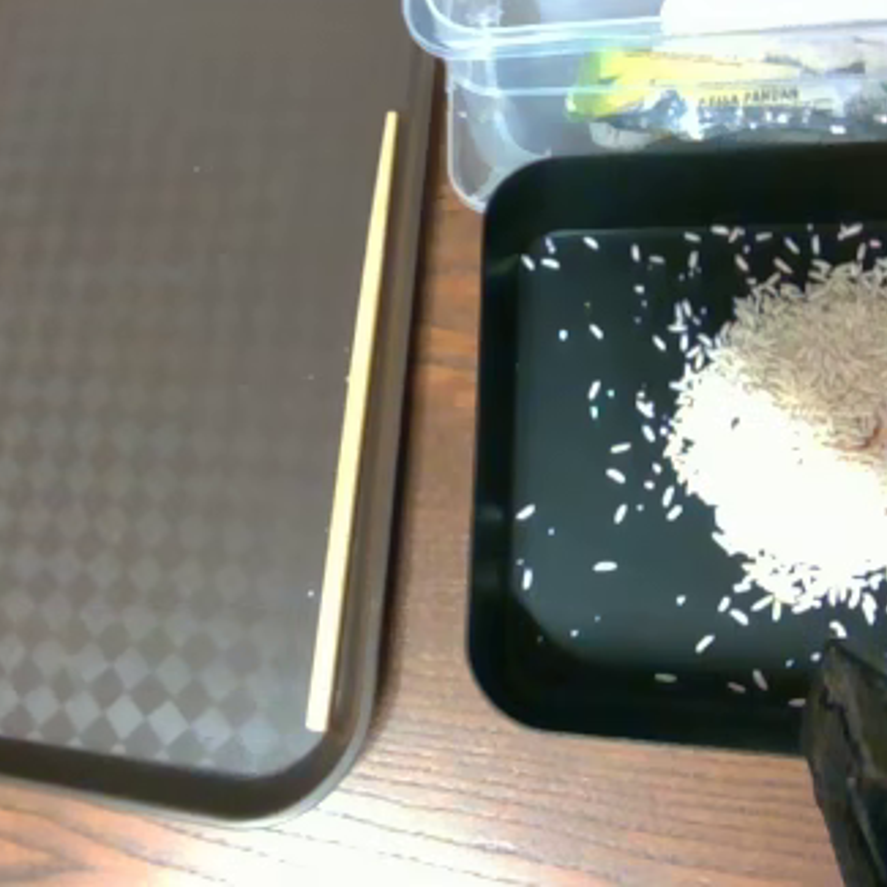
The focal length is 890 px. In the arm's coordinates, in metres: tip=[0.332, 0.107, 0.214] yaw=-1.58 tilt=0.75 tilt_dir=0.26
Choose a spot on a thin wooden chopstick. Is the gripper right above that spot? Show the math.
Thin wooden chopstick: pixel (339, 549)
Going straight down, the gripper lands at: (520, 678)
Gap right in the picture ≈ -0.062 m
Gap up in the picture ≈ 0.043 m
Picture right, in the arm's axes = (cos(yaw), sin(yaw)) = (cos(-1.58), sin(-1.58)) = (-0.009, -1.000)
Picture up, in the arm's axes = (-sin(yaw), cos(yaw)) = (1.000, -0.009)
Move = gap right * picture right + gap up * picture up = -0.062 * (-0.009, -1.000) + 0.043 * (1.000, -0.009) = (0.044, 0.062) m
Goal = tip + move = (0.332, 0.107) + (0.044, 0.062) = (0.376, 0.169) m
Length of the move = sqrt(0.044^2 + 0.062^2) = 0.076 m
Lined up (within 0.02 m)? 0.076 >= 0.02, so no
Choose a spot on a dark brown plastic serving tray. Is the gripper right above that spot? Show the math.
Dark brown plastic serving tray: pixel (42, 446)
Going straight down, the gripper lands at: (520, 678)
Gap right in the picture ≈ -0.191 m
Gap up in the picture ≈ 0.089 m
Picture right, in the arm's axes = (cos(yaw), sin(yaw)) = (cos(-1.58), sin(-1.58)) = (-0.009, -1.000)
Picture up, in the arm's axes = (-sin(yaw), cos(yaw)) = (1.000, -0.009)
Move = gap right * picture right + gap up * picture up = -0.191 * (-0.009, -1.000) + 0.089 * (1.000, -0.009) = (0.091, 0.190) m
Goal = tip + move = (0.332, 0.107) + (0.091, 0.190) = (0.423, 0.297) m
Length of the move = sqrt(0.091^2 + 0.190^2) = 0.211 m
Lined up (within 0.02 m)? 0.211 >= 0.02, so no
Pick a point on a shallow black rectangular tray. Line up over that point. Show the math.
Shallow black rectangular tray: pixel (579, 631)
Going straight down, the gripper lands at: (520, 678)
Gap right in the picture ≈ 0.021 m
Gap up in the picture ≈ 0.015 m
Picture right, in the arm's axes = (cos(yaw), sin(yaw)) = (cos(-1.58), sin(-1.58)) = (-0.009, -1.000)
Picture up, in the arm's axes = (-sin(yaw), cos(yaw)) = (1.000, -0.009)
Move = gap right * picture right + gap up * picture up = 0.021 * (-0.009, -1.000) + 0.015 * (1.000, -0.009) = (0.015, -0.021) m
Goal = tip + move = (0.332, 0.107) + (0.015, -0.021) = (0.347, 0.086) m
Length of the move = sqrt(0.015^2 + (-0.021)^2) = 0.026 m
Lined up to begin with (within 0.02 m)? 0.026 >= 0.02, so no
